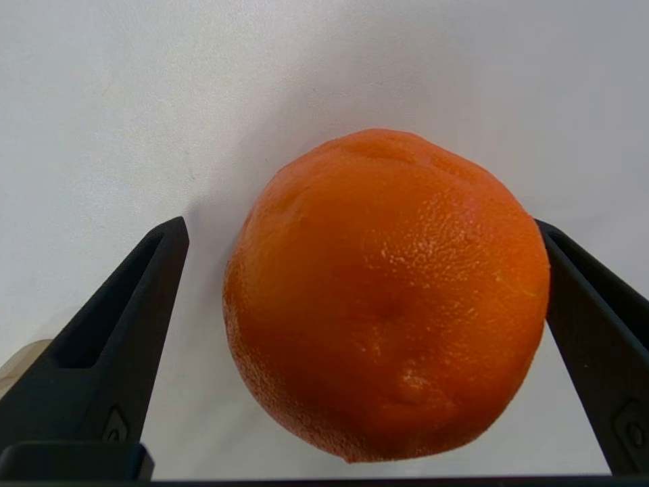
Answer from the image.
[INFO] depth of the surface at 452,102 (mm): 132
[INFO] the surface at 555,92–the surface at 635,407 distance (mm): 96
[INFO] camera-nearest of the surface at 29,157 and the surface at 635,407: surface at 635,407
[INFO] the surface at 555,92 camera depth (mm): 133
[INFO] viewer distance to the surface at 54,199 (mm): 130
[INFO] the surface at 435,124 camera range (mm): 133
